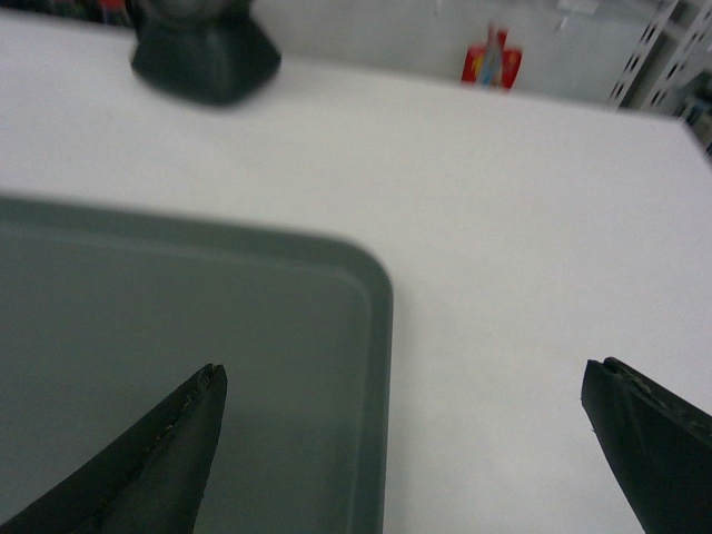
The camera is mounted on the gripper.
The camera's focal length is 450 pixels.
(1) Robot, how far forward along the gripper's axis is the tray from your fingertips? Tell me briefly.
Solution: Something like 10.0 cm.
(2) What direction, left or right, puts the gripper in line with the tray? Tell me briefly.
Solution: Left, no doubt.
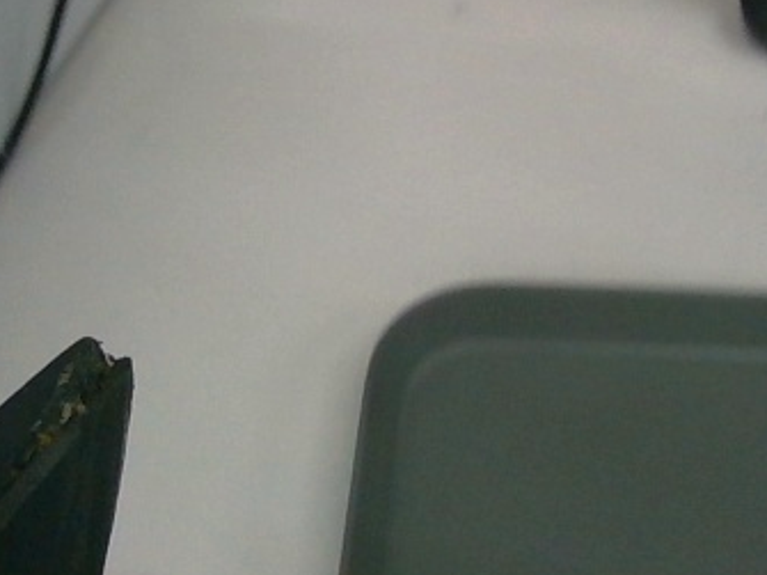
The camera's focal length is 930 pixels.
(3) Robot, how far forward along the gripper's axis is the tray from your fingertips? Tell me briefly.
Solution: Something like 8.4 cm.
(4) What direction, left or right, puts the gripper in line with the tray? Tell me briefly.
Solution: Right, no doubt.
